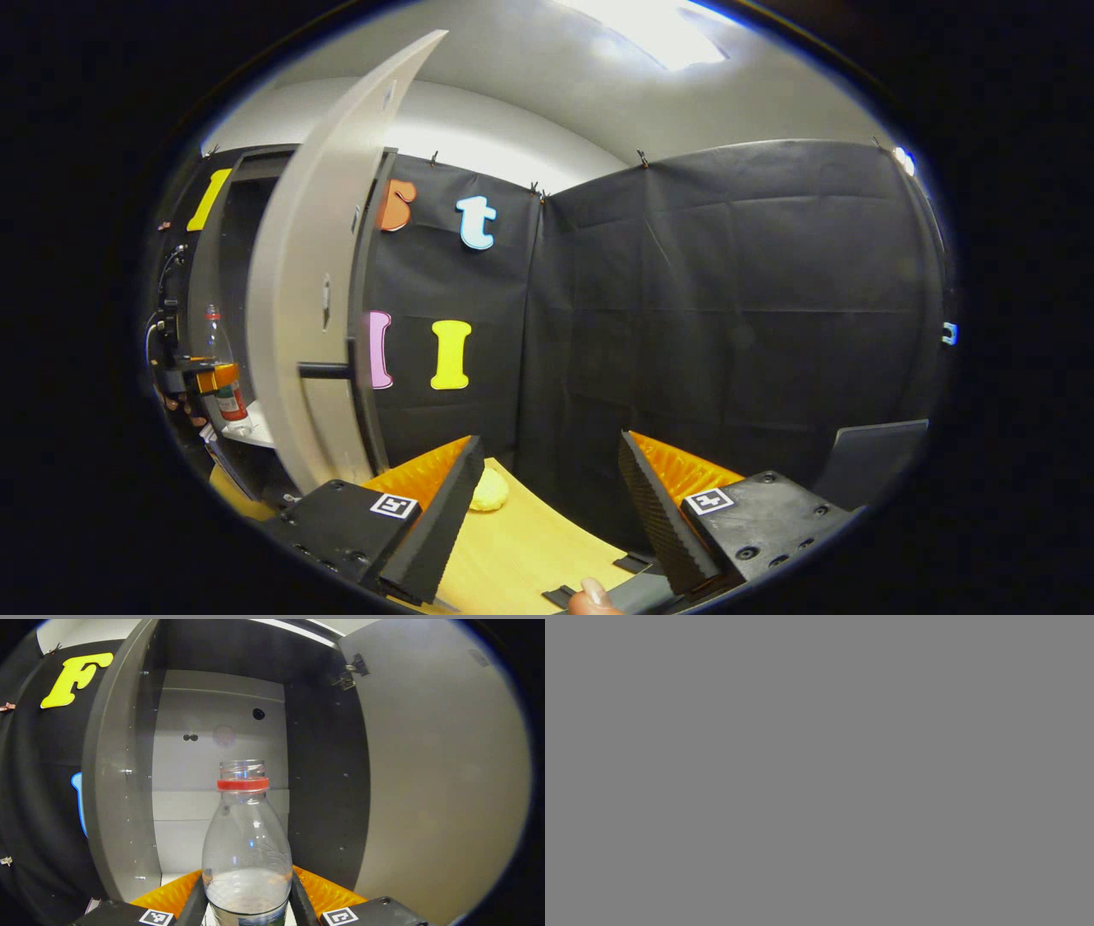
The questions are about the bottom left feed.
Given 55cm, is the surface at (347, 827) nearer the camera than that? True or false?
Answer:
True
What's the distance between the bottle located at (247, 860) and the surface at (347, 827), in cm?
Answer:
29cm
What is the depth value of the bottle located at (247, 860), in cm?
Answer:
9cm
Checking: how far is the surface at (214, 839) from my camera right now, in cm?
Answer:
10cm
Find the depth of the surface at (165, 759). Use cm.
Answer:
39cm
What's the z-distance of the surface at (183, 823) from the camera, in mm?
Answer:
392mm
